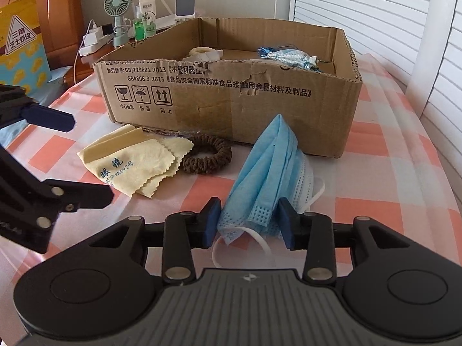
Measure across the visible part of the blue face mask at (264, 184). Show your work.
Actual size ≈ 3.8 cm
Edge pixels: (240, 172), (294, 199)
Size in pixels = √((294 − 240)² + (199 − 172)²) = 60 px
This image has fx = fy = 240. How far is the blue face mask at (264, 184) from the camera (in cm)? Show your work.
Depth = focal length × actual size / size in pixels = 240 × 3.8 / 60 = 15.2 cm
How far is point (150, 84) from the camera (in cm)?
20.0
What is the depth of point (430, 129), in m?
0.296
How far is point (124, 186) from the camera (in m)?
0.173
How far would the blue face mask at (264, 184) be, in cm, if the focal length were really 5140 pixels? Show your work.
Depth = focal length × actual size / size in pixels = 5140 × 3.8 / 60 = 325.5 cm
